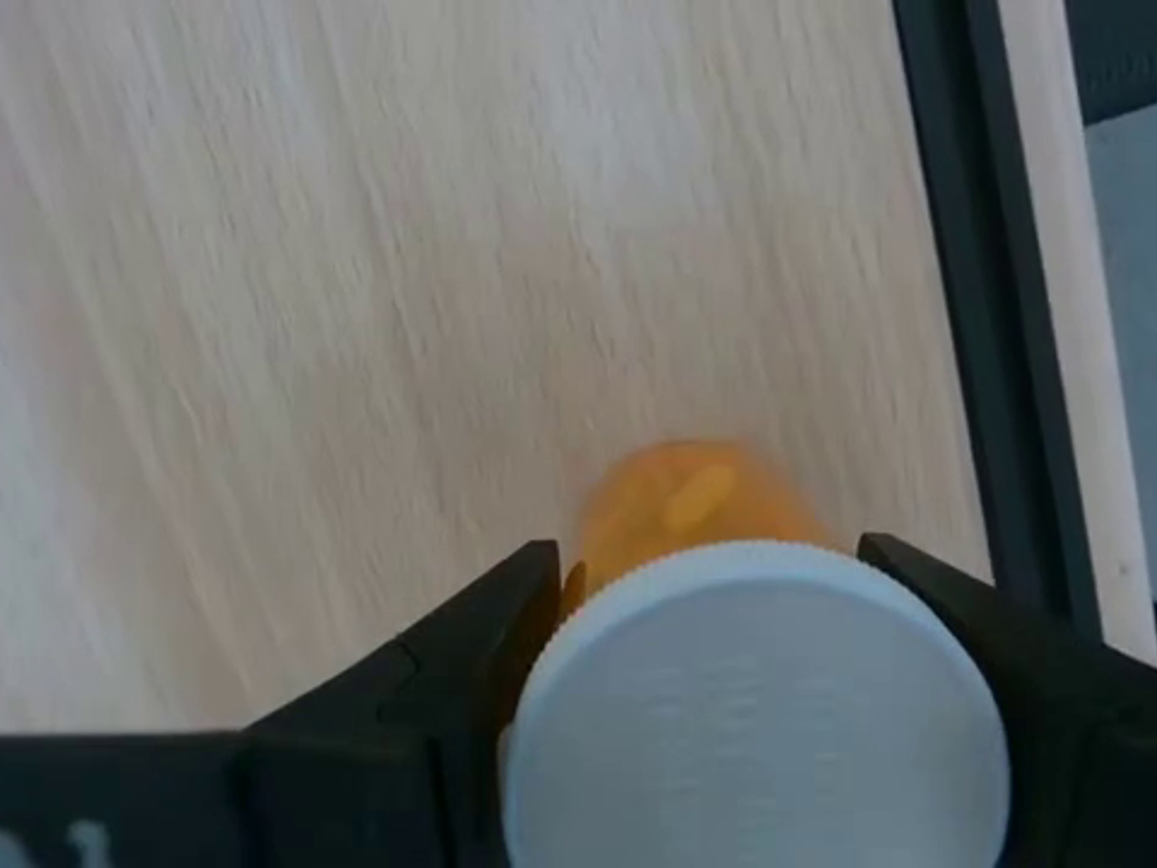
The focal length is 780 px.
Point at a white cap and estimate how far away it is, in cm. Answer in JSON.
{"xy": [758, 726], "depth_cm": 7.0}
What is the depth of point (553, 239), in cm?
12.6
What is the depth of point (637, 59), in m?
0.123
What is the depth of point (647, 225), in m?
0.127
